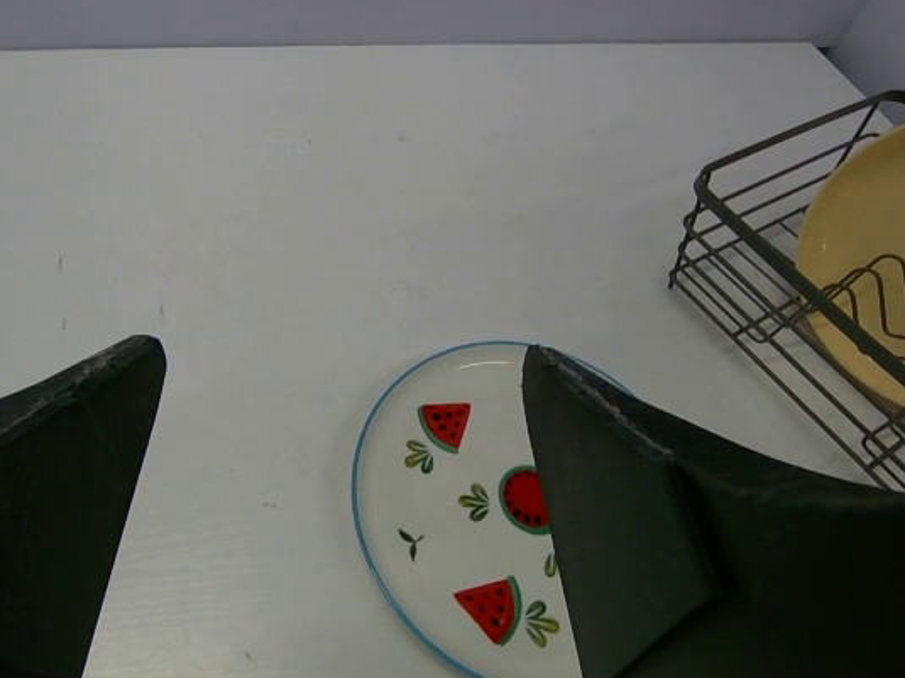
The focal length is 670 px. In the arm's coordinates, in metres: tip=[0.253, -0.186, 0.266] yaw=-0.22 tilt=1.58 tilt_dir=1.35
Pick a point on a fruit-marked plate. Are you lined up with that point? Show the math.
Fruit-marked plate: pixel (450, 506)
Where the gripper would land if lowered vertically: (287, 625)
Gap right in the picture ~ 0.088 m
Gap up in the picture ~ 0.064 m
Picture right, in the arm's axes = (cos(yaw), sin(yaw)) = (cos(-0.22), sin(-0.22)) = (0.976, -0.218)
Picture up, in the arm's axes = (-sin(yaw), cos(yaw)) = (0.218, 0.976)
Move = gap right * picture right + gap up * picture up = 0.088 * (0.976, -0.218) + 0.064 * (0.218, 0.976) = (0.100, 0.043) m
Target = tip + move = (0.253, -0.186) + (0.100, 0.043) = (0.353, -0.143) m
Length of the move = sqrt(0.100**2 + 0.043**2) = 0.109 m
Lined up (within 0.02 m)? 0.109 >= 0.02, so no
